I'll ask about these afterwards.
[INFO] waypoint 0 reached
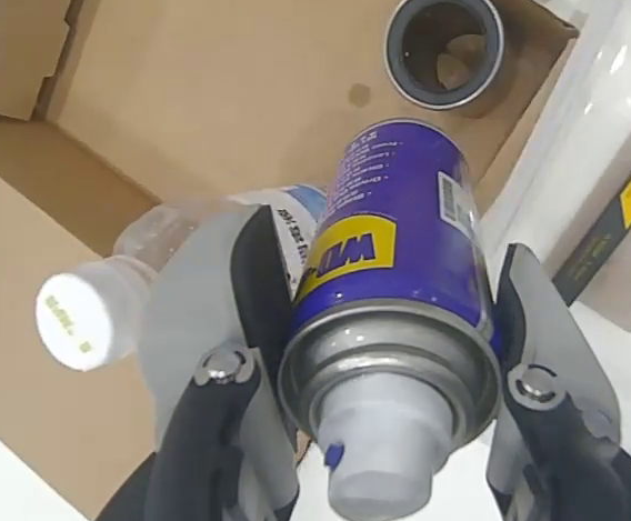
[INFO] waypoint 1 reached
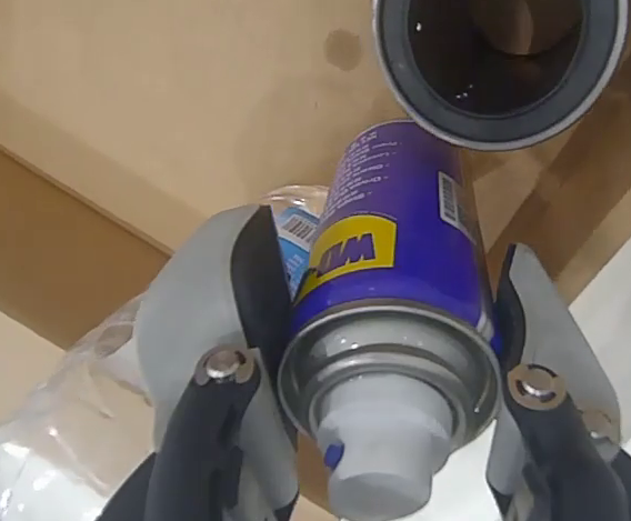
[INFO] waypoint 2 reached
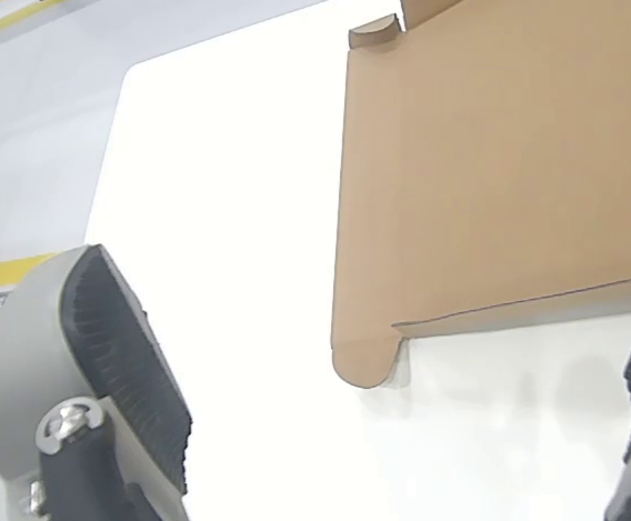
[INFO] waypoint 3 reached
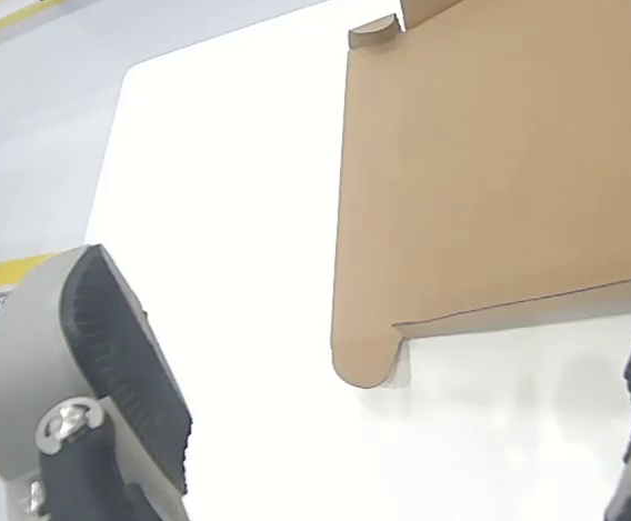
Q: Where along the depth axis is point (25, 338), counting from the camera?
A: 4 inches
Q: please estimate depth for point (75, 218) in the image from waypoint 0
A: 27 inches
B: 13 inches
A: B
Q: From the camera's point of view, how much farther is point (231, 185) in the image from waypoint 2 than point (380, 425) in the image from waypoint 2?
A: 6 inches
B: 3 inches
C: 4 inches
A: A
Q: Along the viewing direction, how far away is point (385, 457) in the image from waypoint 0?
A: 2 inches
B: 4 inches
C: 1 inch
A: B
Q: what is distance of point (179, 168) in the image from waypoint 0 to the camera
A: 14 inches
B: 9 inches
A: A
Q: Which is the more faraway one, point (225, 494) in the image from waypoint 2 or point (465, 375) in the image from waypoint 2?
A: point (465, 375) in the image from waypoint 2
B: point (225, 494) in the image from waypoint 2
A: B
